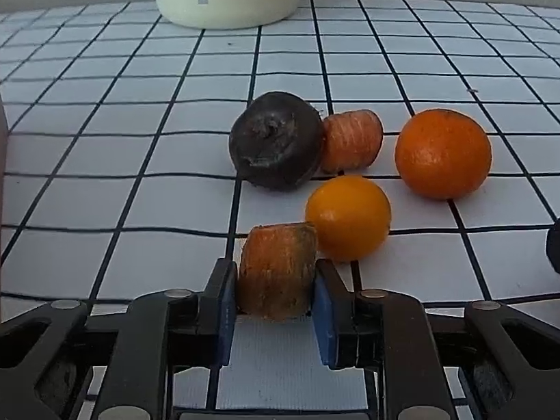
Of the dark fruit @ (276, 143) and the small orange @ (349, 211), the shallower in depth is the small orange.
The width across the dark fruit @ (276, 143) works out to 4.2 cm.
The segment joining the dark fruit @ (276, 143) and the small orange @ (349, 211) has a length of 5.4 cm.
